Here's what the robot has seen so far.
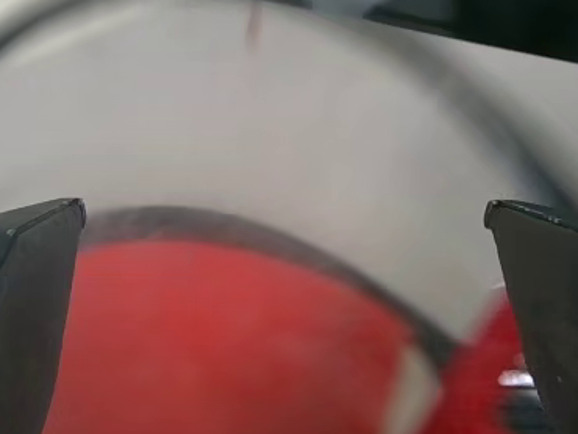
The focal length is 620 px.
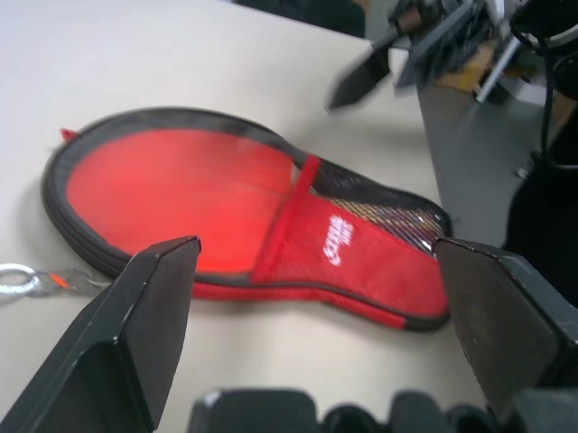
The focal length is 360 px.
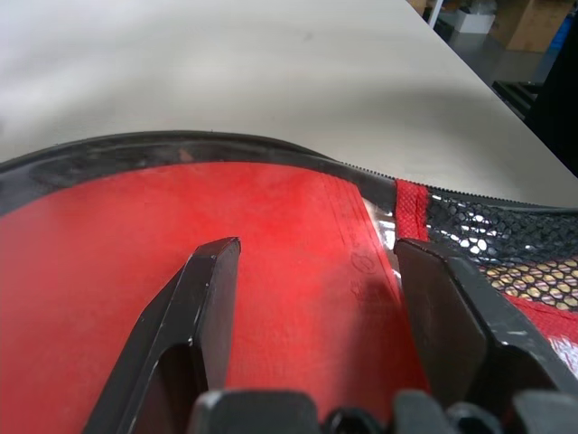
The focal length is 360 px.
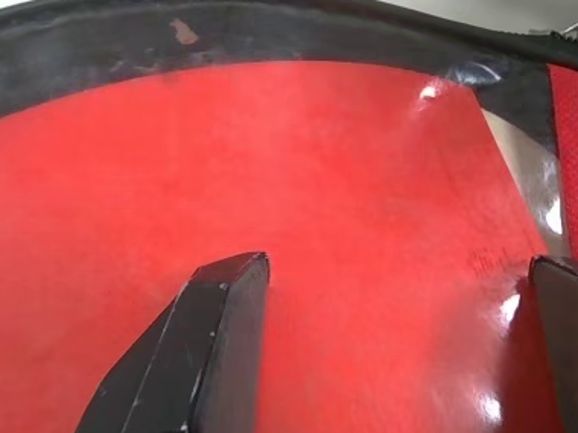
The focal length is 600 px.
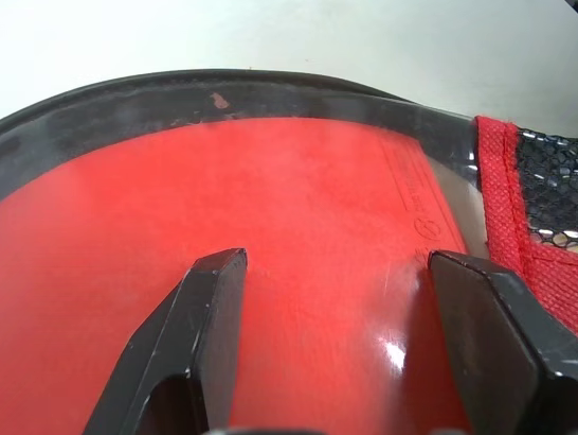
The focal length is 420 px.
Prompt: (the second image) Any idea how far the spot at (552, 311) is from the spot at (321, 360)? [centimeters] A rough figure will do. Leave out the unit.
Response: 15

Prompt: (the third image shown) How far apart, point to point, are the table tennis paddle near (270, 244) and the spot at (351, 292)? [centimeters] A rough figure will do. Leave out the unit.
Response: 3

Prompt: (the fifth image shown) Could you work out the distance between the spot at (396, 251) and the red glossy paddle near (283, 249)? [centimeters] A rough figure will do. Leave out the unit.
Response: 3

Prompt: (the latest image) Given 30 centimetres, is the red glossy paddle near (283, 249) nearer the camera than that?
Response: yes

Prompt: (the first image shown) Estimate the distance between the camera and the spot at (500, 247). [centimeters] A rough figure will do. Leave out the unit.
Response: 11

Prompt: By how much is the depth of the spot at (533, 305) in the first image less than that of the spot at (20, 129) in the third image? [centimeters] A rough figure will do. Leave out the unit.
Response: 9

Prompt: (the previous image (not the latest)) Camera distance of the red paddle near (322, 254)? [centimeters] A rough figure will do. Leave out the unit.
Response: 11

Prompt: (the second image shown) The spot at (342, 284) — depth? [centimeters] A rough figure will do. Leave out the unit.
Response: 21

